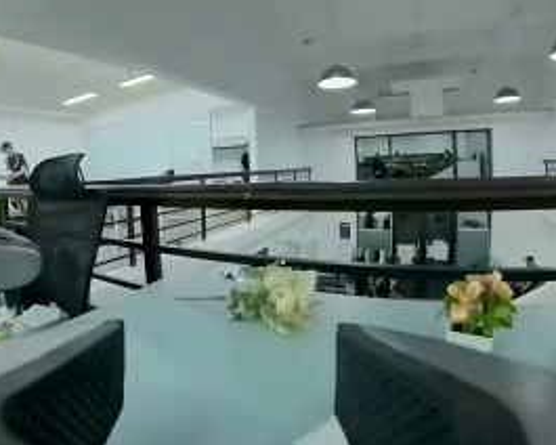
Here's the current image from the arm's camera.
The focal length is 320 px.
Q: Between point x=252, y=28 and point x=422, y=110, what's closest to the camera?
A: Point x=252, y=28.
Q: Give me the range from the camera to point x=393, y=13. [meters]
A: 3.78 metres.
Q: What is the direct line distance between point x=252, y=28 and point x=393, y=13, in meters?
A: 2.00 metres.
Q: Who's closer to the camera, point x=286, y=49 or point x=370, y=422?
A: Point x=370, y=422.
Q: Camera-to-point x=387, y=231 range, in meters?
A: 7.17 metres.
